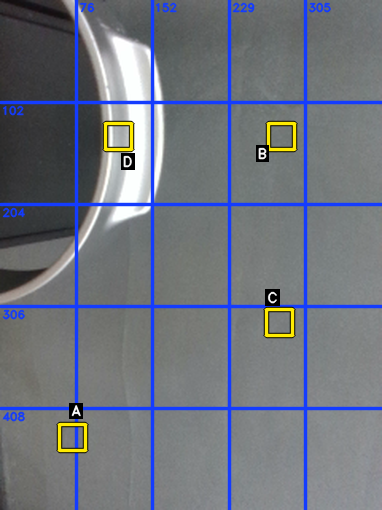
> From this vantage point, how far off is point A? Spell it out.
six hundred eleven millimetres
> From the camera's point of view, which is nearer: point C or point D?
point D
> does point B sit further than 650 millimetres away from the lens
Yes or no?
no
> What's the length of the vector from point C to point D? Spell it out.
three hundred forty-five millimetres
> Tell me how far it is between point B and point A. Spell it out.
four hundred forty-three millimetres
